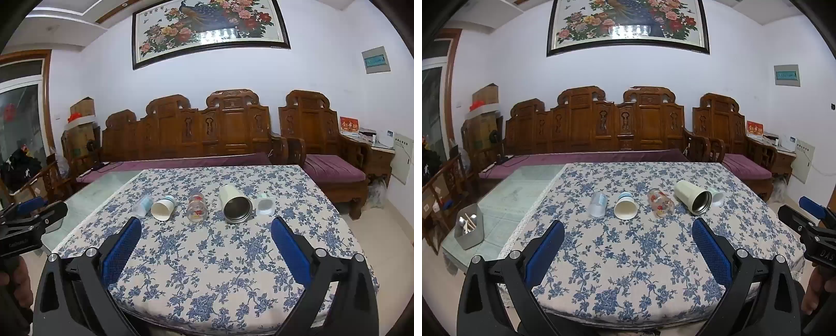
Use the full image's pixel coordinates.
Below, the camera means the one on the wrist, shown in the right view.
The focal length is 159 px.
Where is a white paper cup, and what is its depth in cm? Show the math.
Pixel: (625, 208)
Edge pixels: (616, 202), (637, 210)
Size in the image = √((637 − 616)² + (210 − 202)²) = 22 px
Real size ≈ 7.1 cm
Depth = focal length × real size / size in the image = 159 × 7.1 / 22 = 51.3 cm
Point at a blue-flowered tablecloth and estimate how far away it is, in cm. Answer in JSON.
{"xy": [629, 258], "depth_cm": 35.3}
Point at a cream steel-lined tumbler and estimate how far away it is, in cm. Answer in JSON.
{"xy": [692, 197], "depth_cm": 47.1}
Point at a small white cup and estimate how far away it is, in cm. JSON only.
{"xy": [717, 196], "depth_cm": 52.1}
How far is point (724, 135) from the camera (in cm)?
148.8
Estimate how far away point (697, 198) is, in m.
0.517
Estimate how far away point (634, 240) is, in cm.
40.7
